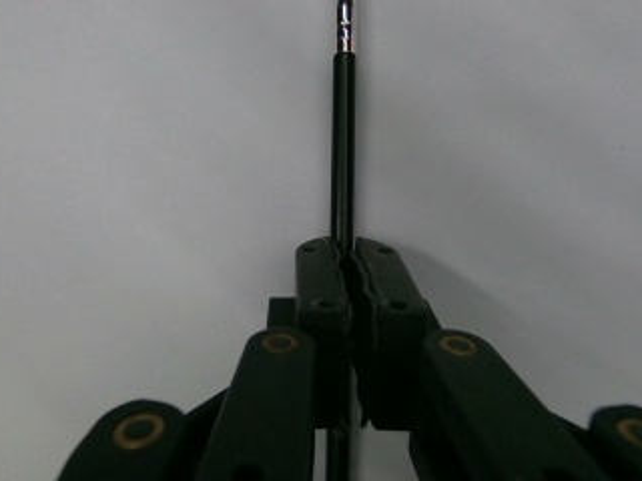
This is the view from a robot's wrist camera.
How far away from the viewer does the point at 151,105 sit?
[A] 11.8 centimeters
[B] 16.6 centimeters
[A] 11.8 centimeters

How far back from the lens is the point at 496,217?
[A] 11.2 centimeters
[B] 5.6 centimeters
[A] 11.2 centimeters

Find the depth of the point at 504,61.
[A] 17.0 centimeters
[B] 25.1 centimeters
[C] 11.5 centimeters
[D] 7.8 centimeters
[C] 11.5 centimeters

